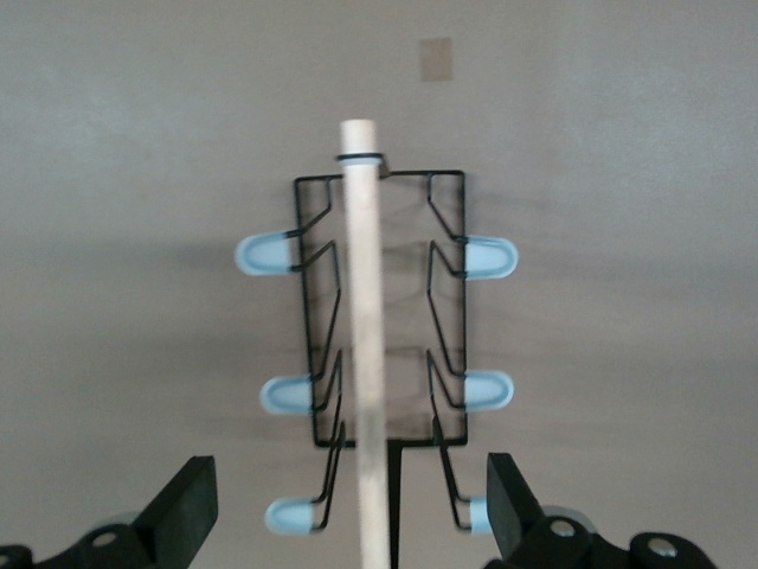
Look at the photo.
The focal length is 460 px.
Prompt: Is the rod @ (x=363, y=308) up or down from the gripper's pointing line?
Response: The gripper should go up.

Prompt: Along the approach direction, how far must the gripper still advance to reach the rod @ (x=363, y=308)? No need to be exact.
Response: About 4 cm, forward only.

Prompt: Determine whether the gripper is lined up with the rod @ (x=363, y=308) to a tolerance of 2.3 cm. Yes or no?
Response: No

